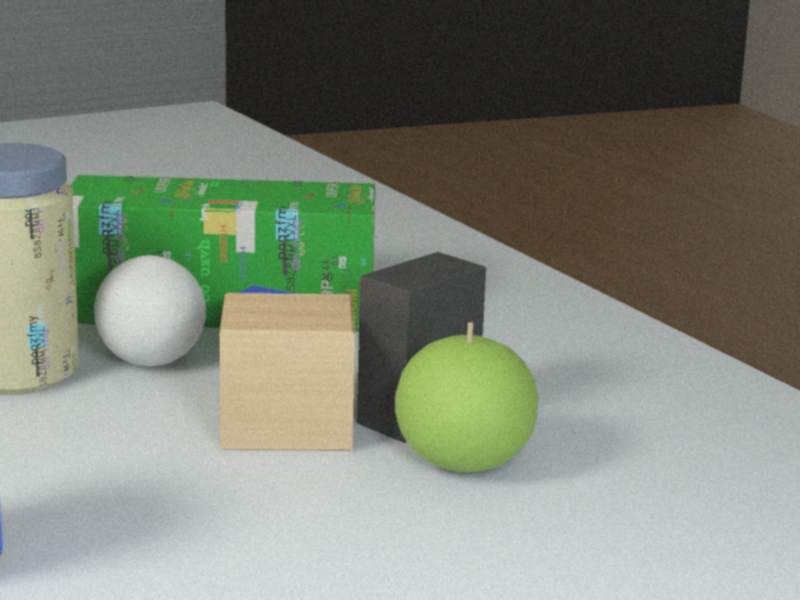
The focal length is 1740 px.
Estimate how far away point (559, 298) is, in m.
1.15
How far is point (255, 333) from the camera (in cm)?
88.7
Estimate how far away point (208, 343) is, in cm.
105.3
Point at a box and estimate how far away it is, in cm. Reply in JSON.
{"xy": [410, 324], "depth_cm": 90.2}
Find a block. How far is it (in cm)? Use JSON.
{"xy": [286, 372], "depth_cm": 89.5}
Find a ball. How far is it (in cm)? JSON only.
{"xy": [150, 311], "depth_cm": 97.9}
